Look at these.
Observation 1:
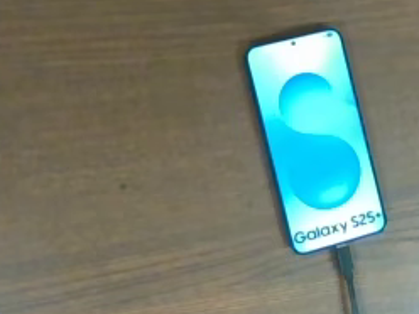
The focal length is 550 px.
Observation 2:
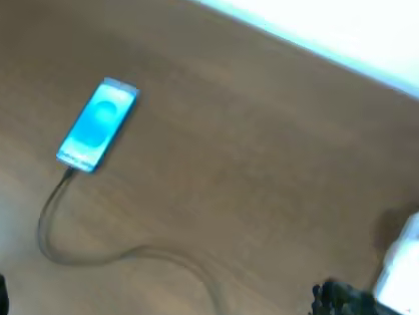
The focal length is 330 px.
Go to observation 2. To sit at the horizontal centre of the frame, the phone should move right.
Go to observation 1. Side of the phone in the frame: right.
